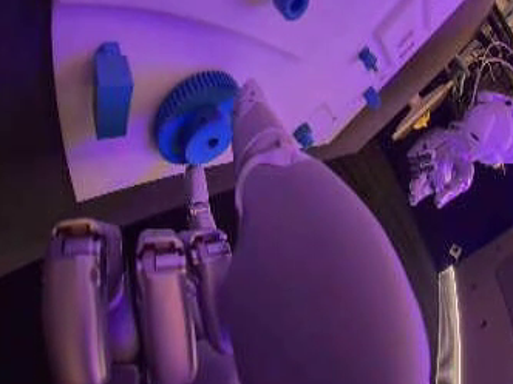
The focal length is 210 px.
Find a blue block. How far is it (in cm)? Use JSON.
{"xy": [113, 91], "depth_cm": 5.3}
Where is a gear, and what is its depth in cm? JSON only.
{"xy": [197, 117], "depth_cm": 10.5}
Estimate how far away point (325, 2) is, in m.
0.09
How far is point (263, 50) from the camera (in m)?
0.11
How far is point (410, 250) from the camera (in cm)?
153.4
